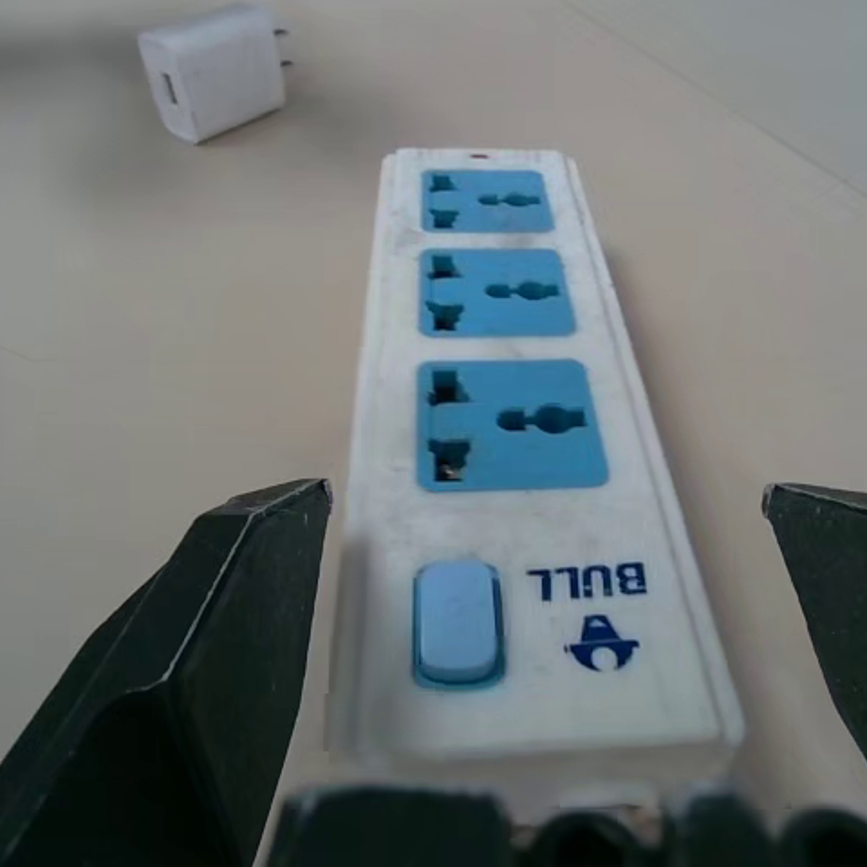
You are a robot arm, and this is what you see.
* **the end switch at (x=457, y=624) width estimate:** 0.011 metres
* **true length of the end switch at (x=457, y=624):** 0.017 metres
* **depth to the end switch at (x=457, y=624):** 0.093 metres
